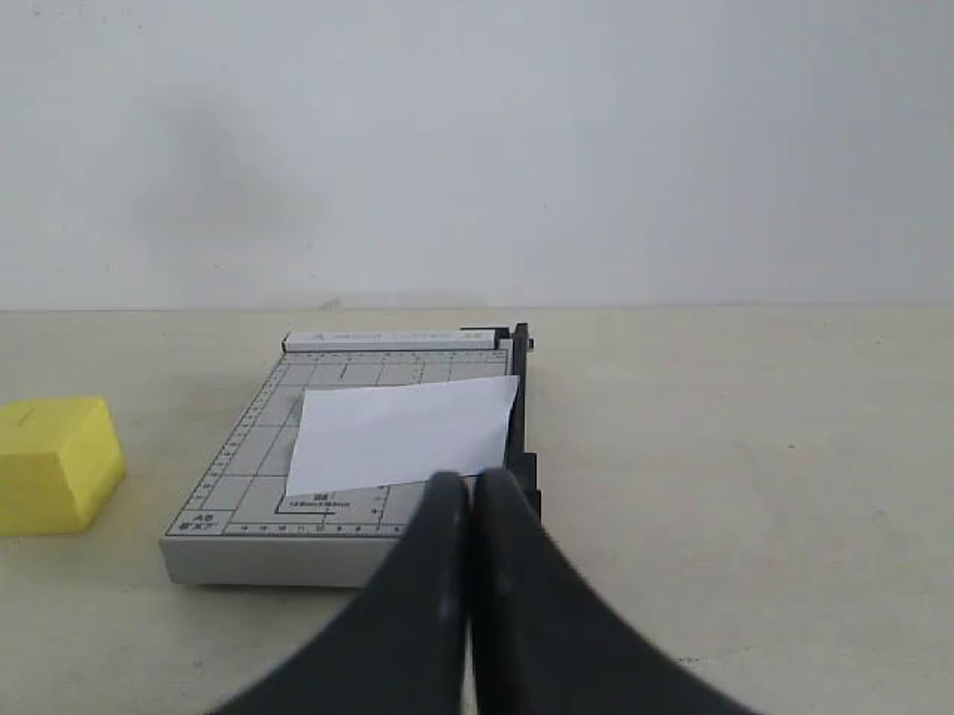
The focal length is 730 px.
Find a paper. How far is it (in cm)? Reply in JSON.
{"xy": [365, 438], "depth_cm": 45.3}
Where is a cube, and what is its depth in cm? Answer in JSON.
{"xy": [61, 455], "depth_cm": 43.3}
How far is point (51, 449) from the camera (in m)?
0.430
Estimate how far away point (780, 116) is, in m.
0.600
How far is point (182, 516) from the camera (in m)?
0.398
